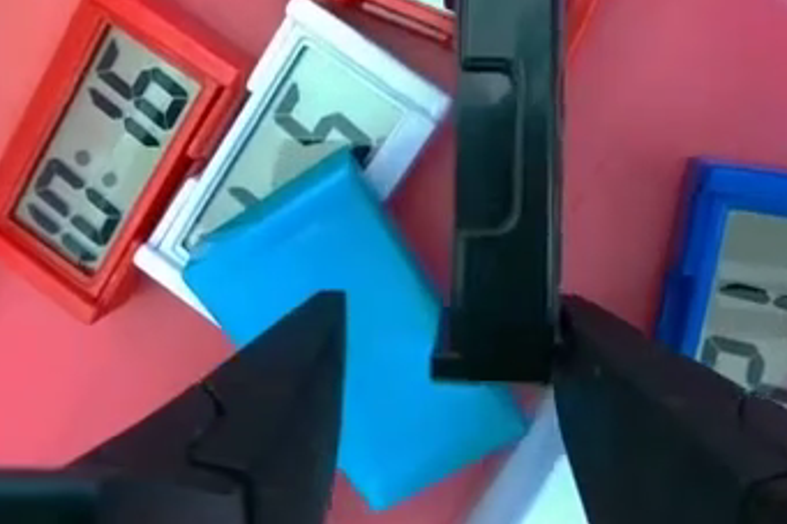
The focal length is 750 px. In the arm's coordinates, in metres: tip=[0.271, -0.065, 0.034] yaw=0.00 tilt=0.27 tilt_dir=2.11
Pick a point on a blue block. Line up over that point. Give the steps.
Blue block: at (310, 243)
Going straight down, the gripper lands at: (444, 325)
Offset right in the picture: about -0.023 m
Offset up in the picture: about 0.009 m
Picture right, in the arm's axes = (cos(yaw), sin(yaw)) = (cos(0.00), sin(0.00)) = (1.000, 0.000)
Picture up, in the arm's axes = (-sin(yaw), cos(yaw)) = (0.000, 1.000)
Move = offset right * picture right + offset up * picture up = -0.023 * (1.000, 0.000) + 0.009 * (0.000, 1.000) = (-0.023, 0.009) m
New position = tip + move = (0.271, -0.065) + (-0.023, 0.009) = (0.248, -0.056) m
Length of the move = sqrt((-0.023)^2 + 0.009^2) = 0.025 m
Lined up already (within 0.02 m)? 0.025 >= 0.02, so no
